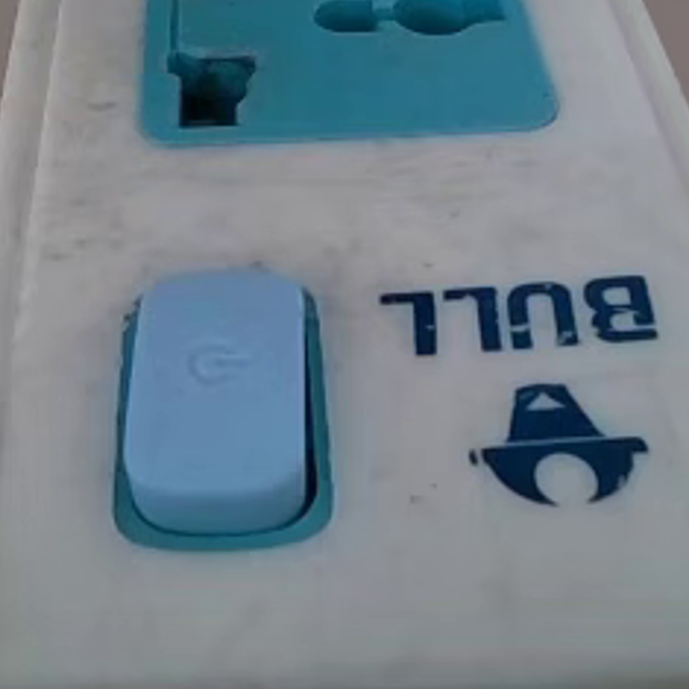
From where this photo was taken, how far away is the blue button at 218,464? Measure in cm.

6.5 cm or so.

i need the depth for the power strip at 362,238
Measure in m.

The camera is 0.080 m from the power strip at 362,238.

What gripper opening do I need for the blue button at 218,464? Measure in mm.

It measures about 10 mm.

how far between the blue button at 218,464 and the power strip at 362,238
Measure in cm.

It's about 2.2 cm.

